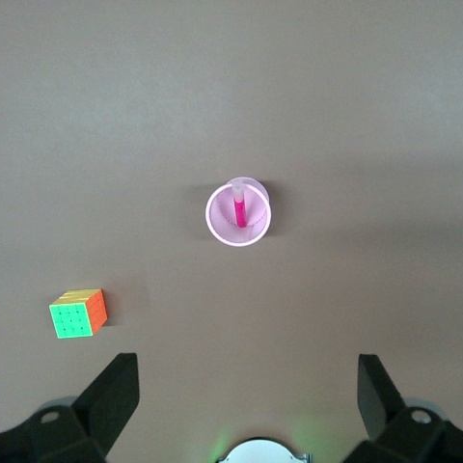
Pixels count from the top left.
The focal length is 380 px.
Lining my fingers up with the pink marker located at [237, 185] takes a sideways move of 3.6 cm left.
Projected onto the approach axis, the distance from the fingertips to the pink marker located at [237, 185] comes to 34.2 cm.
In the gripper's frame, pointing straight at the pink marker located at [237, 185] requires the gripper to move up.
